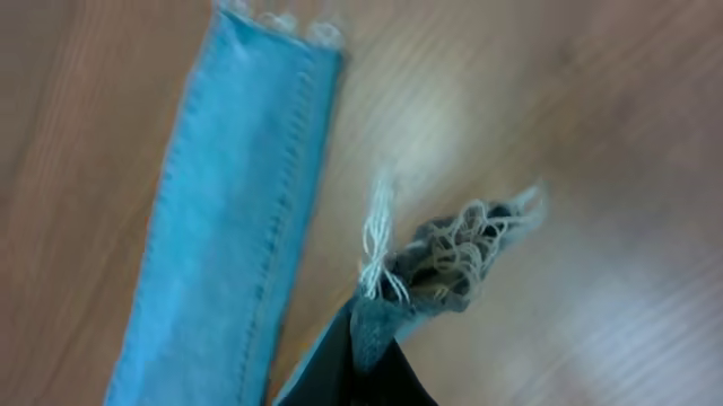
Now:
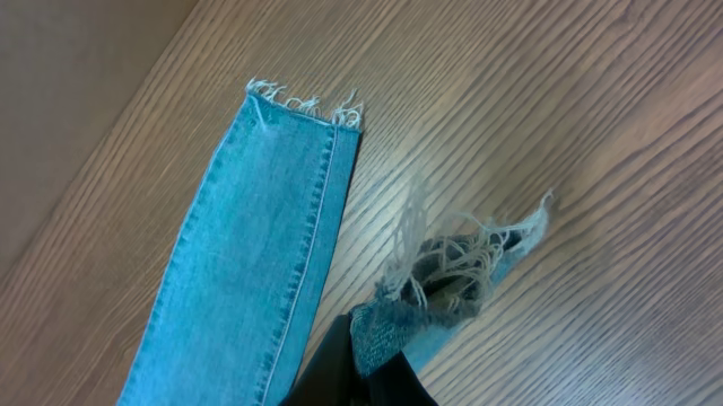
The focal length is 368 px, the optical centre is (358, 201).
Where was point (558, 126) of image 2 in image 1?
out of view
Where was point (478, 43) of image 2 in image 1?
out of view
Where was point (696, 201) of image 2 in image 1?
out of view
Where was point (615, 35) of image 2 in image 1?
out of view
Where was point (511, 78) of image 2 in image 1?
out of view
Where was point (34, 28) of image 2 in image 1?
out of view
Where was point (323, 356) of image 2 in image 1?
on the gripper
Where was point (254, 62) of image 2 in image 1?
out of view
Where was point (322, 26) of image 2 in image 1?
out of view
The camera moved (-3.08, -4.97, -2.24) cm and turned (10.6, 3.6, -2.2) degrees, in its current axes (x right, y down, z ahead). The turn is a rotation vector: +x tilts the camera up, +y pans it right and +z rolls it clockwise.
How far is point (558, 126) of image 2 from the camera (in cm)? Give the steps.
Same point in image 1: out of view, so can't triangulate
Estimated depth ≈ 28.9 cm
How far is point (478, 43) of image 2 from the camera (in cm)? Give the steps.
Same point in image 1: out of view, so can't triangulate
Estimated depth ≈ 30.2 cm
